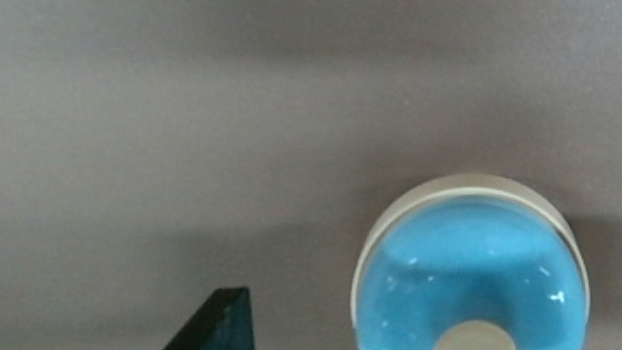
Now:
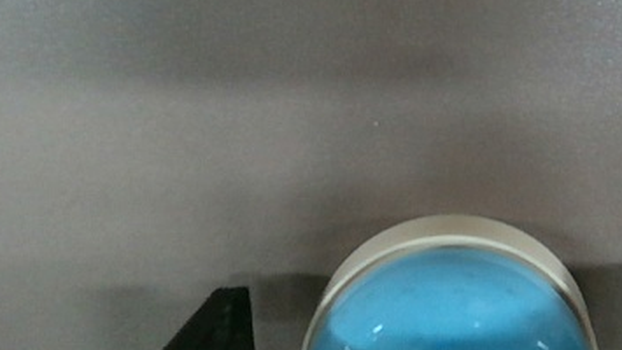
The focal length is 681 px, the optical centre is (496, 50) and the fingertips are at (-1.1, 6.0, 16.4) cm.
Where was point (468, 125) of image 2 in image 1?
[479, 101]
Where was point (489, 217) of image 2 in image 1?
[500, 175]
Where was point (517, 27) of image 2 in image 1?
[516, 22]
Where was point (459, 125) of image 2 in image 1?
[471, 101]
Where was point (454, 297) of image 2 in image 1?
[473, 232]
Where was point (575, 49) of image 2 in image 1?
[563, 39]
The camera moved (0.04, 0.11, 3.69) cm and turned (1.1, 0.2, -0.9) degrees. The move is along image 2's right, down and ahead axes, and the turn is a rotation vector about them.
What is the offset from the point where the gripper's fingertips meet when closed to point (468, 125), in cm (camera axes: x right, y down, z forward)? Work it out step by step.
In image 1: (479, 101)
Lens distortion: small, but the point shifts too little to triangulate reliably
Estimated depth ≈ 15.0 cm
Right of the camera = (x − centre x) × depth ÷ focal length = (468 − 496) × 15.0 ÷ 681 = -0.6 cm
Down from the camera = (y − centre y) × depth ÷ focal length = (125 − 50) × 15.0 ÷ 681 = 1.7 cm
Offset = (right, down, depth) − fingertips = (-0.6, 1.7, 15.0) − (-1.1, 6.0, 16.4) = (0.5, -4.3, -1.4) cm
Between the fingers? no
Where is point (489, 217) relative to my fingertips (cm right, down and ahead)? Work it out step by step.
In image 1: (500, 175)
Lens distortion: small
Without the rotation = (500, 175) rotated by (-1.1, -0.2, 0.9) degrees = (496, 189)
Shift in y = 189 − 217 = -28 px
Pixels from centre = 189 − 50 = 139 px
Depth = (focal length × move down − pixels from centre × move ahead) ÷ shift = (681 × 0.11 − 139 × 3.69) ÷ (-28) = (74.91 − 512.91) ÷ (-28) = -438 ÷ (-28) = 15.6 cm
Right of the camera = (x − centre x) × depth ÷ focal length = (489 − 496) × 15.6 ÷ 681 = -0.2 cm
Down from the camera = (y − centre y) × depth ÷ focal length = (217 − 50) × 15.6 ÷ 681 = 3.8 cm
Offset = (right, down, depth) − fingertips = (-0.2, 3.8, 15.6) − (-1.1, 6.0, 16.4) = (0.9, -2.2, -0.8) cm
Between the fingers? no
